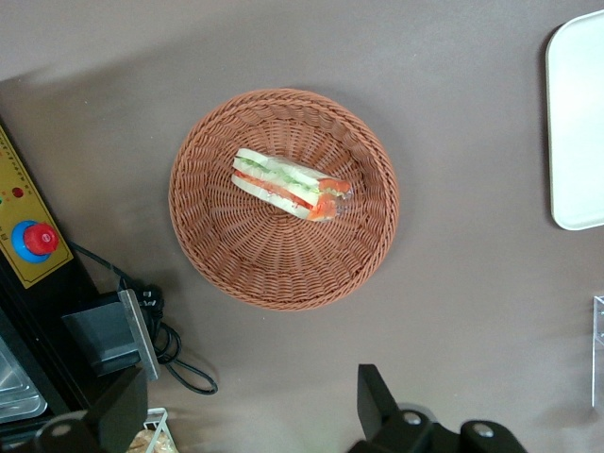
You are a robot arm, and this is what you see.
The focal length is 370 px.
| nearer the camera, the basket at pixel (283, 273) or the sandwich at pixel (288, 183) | the sandwich |
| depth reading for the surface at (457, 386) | 61cm |
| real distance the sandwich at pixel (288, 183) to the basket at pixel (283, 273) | 16cm |
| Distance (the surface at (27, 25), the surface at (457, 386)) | 80cm |
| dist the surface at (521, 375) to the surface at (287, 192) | 50cm |
